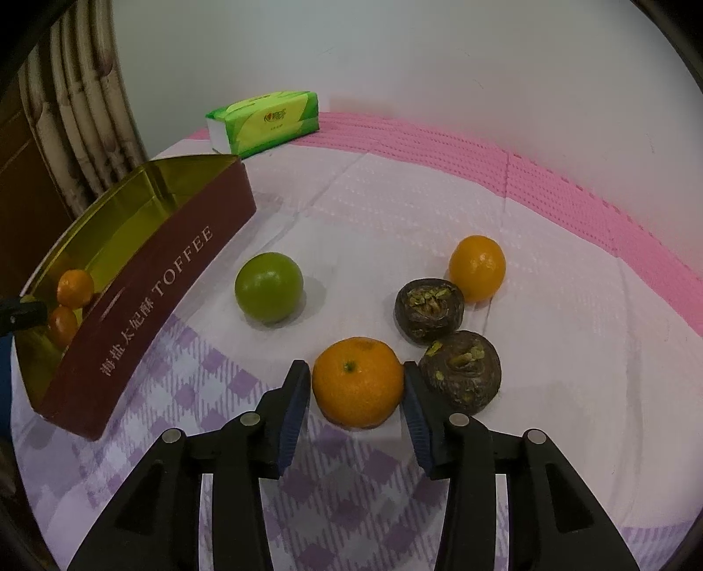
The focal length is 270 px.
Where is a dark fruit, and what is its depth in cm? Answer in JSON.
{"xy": [460, 365], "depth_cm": 10.4}
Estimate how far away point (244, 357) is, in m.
0.134
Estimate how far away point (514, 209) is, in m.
0.214
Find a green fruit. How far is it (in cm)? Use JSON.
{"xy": [269, 282], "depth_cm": 12.8}
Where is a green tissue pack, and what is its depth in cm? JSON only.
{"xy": [245, 128], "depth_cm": 26.0}
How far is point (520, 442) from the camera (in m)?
0.065
